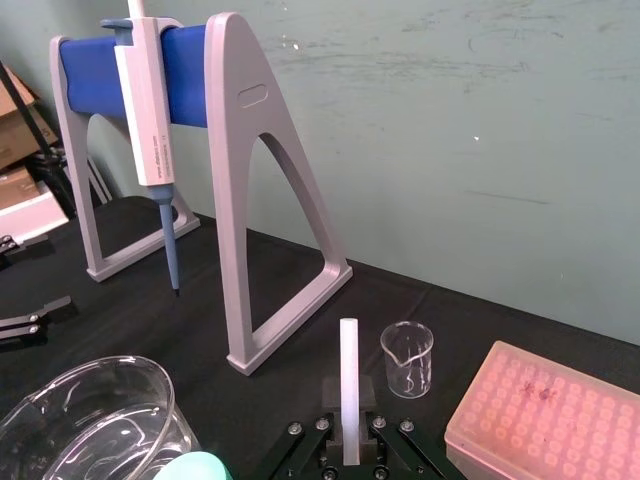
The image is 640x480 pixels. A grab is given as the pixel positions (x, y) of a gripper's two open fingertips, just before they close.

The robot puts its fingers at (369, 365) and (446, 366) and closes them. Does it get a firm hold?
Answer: Yes

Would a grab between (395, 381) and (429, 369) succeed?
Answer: No

